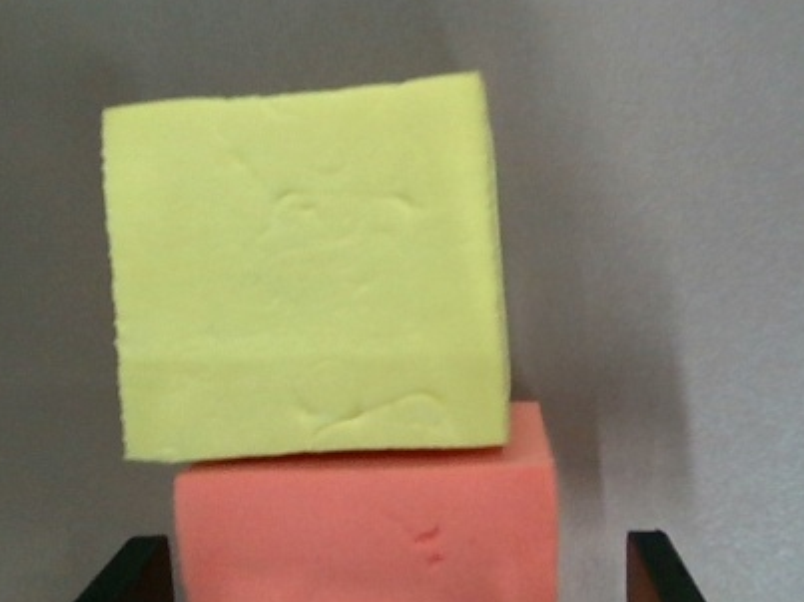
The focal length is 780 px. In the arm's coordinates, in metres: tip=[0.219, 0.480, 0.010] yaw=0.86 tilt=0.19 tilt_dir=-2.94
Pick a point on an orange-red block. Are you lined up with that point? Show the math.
Orange-red block: at (378, 597)
Where the gripper would land: (400, 543)
Gap right in the picture ≈ 0.005 m, after correcting for the viewing angle (in raw pixels, the point is left of the landing spot)
Gap up in the picture ≈ 0.005 m, after correcting for the viewing angle (in raw pixels, the point is below the landing spot)
Picture right, in the arm's axes = (cos(yaw), sin(yaw)) = (cos(0.86), sin(0.86)) = (0.652, 0.758)
Picture up, in the arm's axes = (-sin(yaw), cos(yaw)) = (-0.758, 0.652)
Move = gap right * picture right + gap up * picture up = 0.005 * (0.652, 0.758) + 0.005 * (-0.758, 0.652) = (-0.001, 0.007) m
Target = tip + move = (0.219, 0.480) + (-0.001, 0.007) = (0.218, 0.487) m
Distance to move = sqrt((-0.001)^2 + 0.007^2) = 0.007 m
Lined up (within 0.02 m)? 0.007 < 0.02, so yes
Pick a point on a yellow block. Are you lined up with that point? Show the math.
Yellow block: at (306, 272)
Where the gripper would land: (400, 543)
Gap right in the picture ≈ -0.006 m
Gap up in the picture ≈ 0.059 m
Picture right, in the arm's axes = (cos(yaw), sin(yaw)) = (cos(0.86), sin(0.86)) = (0.652, 0.758)
Picture up, in the arm's axes = (-sin(yaw), cos(yaw)) = (-0.758, 0.652)
Move = gap right * picture right + gap up * picture up = -0.006 * (0.652, 0.758) + 0.059 * (-0.758, 0.652) = (-0.049, 0.034) m
Target = tip + move = (0.219, 0.480) + (-0.049, 0.034) = (0.170, 0.514) m
Distance to move = sqrt((-0.049)^2 + 0.034^2) = 0.060 m
Lined up (within 0.02 m)? 0.060 >= 0.02, so no
